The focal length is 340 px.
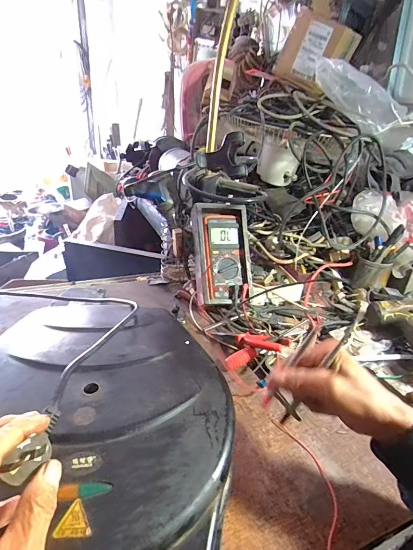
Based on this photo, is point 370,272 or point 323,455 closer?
point 323,455

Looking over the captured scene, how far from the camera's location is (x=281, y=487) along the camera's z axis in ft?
1.33

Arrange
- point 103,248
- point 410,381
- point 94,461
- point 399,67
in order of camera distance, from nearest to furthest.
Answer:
point 94,461 < point 410,381 < point 103,248 < point 399,67

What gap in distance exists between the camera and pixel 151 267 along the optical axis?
1015 mm

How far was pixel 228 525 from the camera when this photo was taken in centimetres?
36.6

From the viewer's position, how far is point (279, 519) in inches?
14.83

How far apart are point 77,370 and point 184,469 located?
0.16 meters

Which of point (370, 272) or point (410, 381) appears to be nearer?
point (410, 381)

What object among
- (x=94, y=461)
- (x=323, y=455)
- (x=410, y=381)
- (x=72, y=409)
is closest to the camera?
(x=94, y=461)

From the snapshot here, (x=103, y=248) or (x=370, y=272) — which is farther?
(x=103, y=248)

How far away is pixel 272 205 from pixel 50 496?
3.305ft

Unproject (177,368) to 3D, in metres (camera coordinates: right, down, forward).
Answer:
(-0.035, 0.110, 0.399)

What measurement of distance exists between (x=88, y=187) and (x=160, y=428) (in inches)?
96.05

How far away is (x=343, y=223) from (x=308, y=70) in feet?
1.66

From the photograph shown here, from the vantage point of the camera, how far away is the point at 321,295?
82.9 cm

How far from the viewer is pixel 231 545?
0.35m

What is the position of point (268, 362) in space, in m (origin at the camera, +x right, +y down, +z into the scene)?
(0.106, 0.150, 0.576)

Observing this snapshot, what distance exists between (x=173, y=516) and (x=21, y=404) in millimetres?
181

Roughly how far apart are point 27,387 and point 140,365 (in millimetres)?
117

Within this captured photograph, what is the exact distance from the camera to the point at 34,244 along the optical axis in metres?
2.50

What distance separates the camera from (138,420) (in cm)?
33.0

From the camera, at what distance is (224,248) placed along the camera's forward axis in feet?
2.27

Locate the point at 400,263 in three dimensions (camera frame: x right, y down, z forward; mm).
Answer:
(483, -28, 842)
